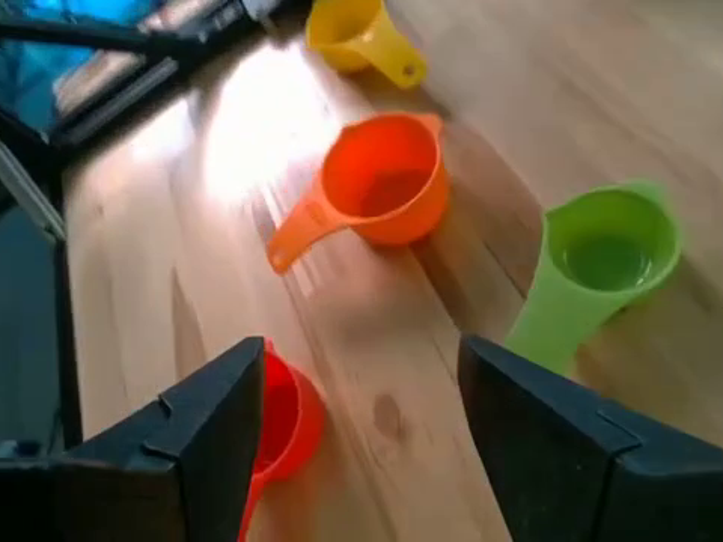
<question>If the robot clears objects from right to left in the image, which does it pick first, the green measuring cup at pixel 610,232 or the yellow cup at pixel 357,50?</question>
<answer>the green measuring cup</answer>
<question>Which of the yellow cup at pixel 357,50 or the green measuring cup at pixel 610,232 could be slid left, as the camera sees it, without getting any closer to the other?</question>
<answer>the yellow cup</answer>
